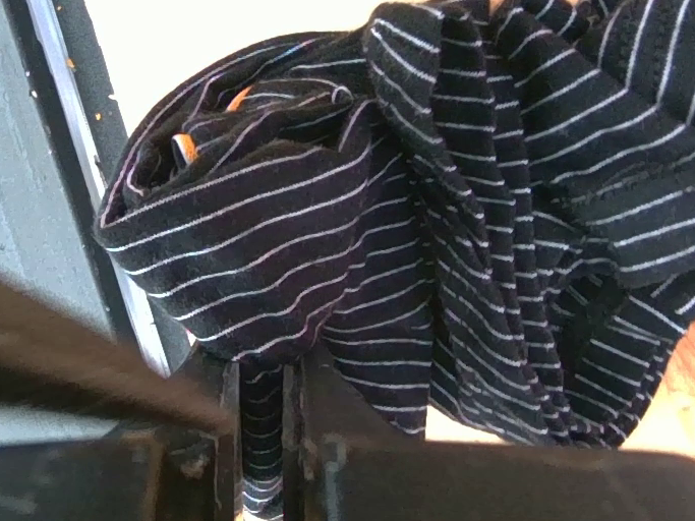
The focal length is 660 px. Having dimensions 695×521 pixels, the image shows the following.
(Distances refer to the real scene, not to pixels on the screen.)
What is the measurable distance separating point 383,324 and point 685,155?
6.0cm

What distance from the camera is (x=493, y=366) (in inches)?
5.27

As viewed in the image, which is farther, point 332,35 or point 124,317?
point 124,317

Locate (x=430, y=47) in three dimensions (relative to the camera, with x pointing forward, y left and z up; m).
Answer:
(0.110, -0.013, 0.035)

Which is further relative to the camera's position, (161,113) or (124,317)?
(124,317)

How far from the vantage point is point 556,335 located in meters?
0.142

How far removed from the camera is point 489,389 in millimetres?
140

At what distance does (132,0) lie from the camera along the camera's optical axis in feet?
0.597

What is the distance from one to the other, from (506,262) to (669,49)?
0.146ft

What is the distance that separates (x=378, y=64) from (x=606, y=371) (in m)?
0.078

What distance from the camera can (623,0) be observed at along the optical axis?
120 mm

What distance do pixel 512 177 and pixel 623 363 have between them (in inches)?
1.84

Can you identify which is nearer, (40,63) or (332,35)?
(332,35)

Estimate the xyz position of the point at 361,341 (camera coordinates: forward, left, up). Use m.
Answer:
(0.128, -0.002, -0.016)

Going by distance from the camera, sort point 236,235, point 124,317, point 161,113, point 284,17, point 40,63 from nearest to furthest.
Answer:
point 236,235, point 161,113, point 284,17, point 40,63, point 124,317

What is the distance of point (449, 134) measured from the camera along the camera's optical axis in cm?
11.8

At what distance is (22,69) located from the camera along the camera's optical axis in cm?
21.5

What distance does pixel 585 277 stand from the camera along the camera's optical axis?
5.35 inches

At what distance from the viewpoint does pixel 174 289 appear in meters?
0.107

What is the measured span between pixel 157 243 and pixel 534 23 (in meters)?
0.075

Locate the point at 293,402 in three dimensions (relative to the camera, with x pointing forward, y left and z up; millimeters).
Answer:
(93, 8, -20)

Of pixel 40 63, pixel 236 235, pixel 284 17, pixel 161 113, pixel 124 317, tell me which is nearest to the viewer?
pixel 236 235

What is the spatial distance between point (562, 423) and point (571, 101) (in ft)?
0.211
